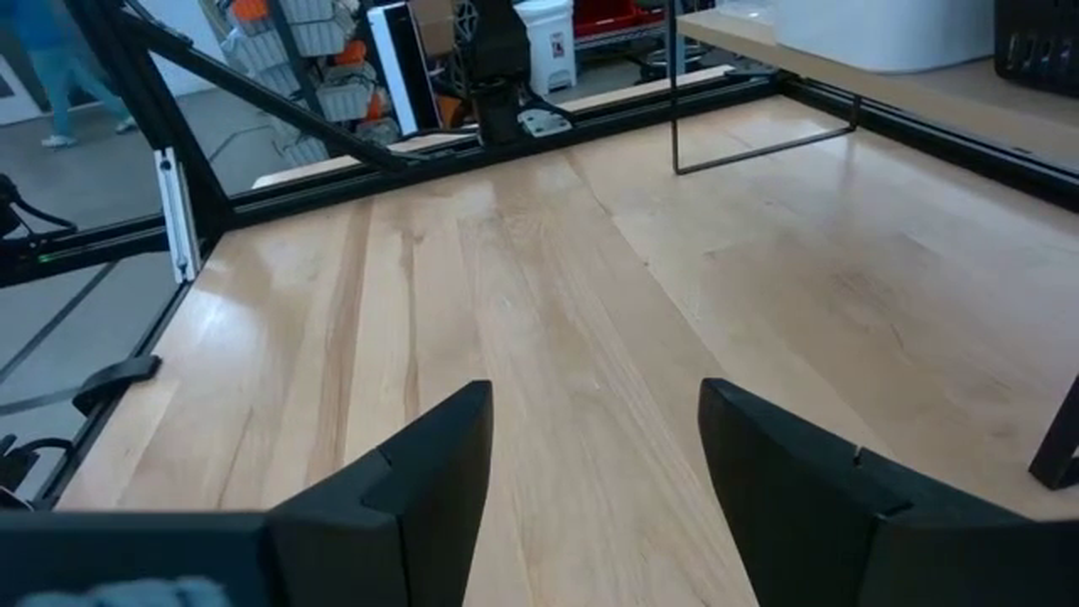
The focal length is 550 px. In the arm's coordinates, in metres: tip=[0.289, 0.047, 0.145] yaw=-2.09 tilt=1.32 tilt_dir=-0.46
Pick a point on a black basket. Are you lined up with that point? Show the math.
Black basket: at (1029, 44)
Spot straight below the gripper: below the image
Error right in the image ~ 0.177 m
Error up in the image ~ 0.147 m
Image right, in the arm's axes = (cos(yaw), sin(yaw)) = (cos(-2.09), sin(-2.09)) = (-0.496, -0.868)
Image up, in the arm's axes = (-sin(yaw), cos(yaw)) = (0.868, -0.496)
Move = error right * image right + error up * image up = 0.177 * (-0.496, -0.868) + 0.147 * (0.868, -0.496) = (0.040, -0.227) m
New position = tip + move = (0.289, 0.047) + (0.040, -0.227) = (0.329, -0.180) m
Distance to move = sqrt(0.040**2 + (-0.227)**2) = 0.230 m
Lined up (within 0.02 m)? 0.230 >= 0.02, so no
